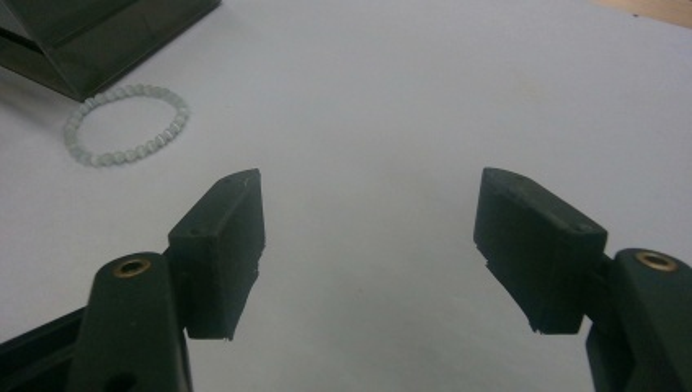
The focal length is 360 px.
depth check: pixel (516,345) beyond pixel (110,136)?
No
At what distance from the camera does pixel (84,203) appear? Roughly is fine.
18 centimetres
What's the camera depth reading for pixel (319,25)? Roughly is fine.
27 centimetres
